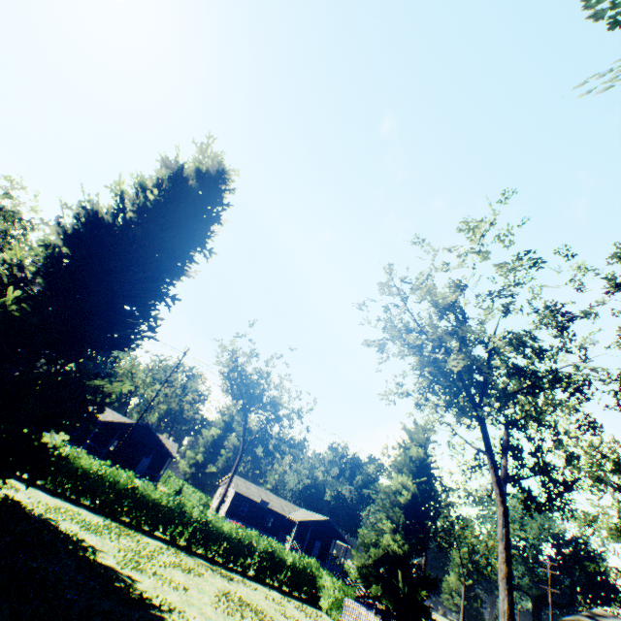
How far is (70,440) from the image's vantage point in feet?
135

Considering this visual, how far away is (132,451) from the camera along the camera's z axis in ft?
144

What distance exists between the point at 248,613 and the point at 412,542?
17772 millimetres

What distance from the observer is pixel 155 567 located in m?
13.1

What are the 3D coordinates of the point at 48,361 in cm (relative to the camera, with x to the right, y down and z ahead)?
(-1148, 223, 1359)

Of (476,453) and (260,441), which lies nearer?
(476,453)

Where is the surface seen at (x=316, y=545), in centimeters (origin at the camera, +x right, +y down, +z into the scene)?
(109, 4078, 5381)

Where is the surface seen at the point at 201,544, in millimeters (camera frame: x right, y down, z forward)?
(-6866, 14740, 19531)

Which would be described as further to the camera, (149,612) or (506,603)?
(506,603)

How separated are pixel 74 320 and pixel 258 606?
50.3 feet

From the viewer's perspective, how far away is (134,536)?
1597 cm

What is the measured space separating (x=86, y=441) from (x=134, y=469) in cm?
848

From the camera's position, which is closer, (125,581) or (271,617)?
(125,581)

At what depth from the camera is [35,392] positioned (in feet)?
38.1

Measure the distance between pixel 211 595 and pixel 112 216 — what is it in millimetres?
17603

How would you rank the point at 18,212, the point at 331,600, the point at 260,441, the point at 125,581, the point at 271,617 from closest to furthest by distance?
the point at 125,581 < the point at 271,617 < the point at 331,600 < the point at 18,212 < the point at 260,441

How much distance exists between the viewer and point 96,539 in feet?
42.7

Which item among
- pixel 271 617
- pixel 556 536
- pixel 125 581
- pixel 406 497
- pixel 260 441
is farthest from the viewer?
pixel 556 536

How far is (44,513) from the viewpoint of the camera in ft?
42.5

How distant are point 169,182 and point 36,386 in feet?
38.4

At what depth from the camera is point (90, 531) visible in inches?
537

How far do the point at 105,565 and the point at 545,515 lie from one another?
101 m

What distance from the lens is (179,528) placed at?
2006cm
